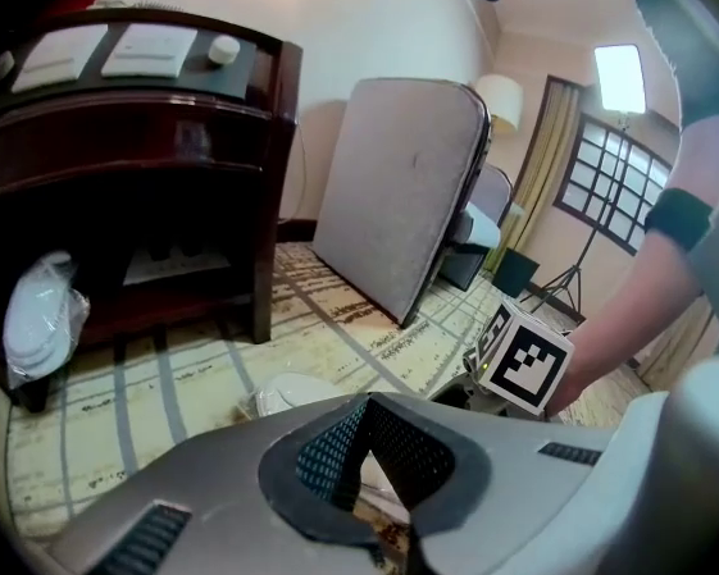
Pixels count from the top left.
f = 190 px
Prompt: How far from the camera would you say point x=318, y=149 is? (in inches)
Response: Estimated at 28.6 inches.

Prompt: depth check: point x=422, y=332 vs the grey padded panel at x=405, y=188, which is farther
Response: It would be point x=422, y=332.

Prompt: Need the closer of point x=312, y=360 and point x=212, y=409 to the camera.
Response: Should be point x=212, y=409.

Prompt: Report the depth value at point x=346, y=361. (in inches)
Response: About 15.0 inches from the camera.

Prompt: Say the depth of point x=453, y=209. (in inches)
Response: The camera is 15.0 inches from point x=453, y=209.

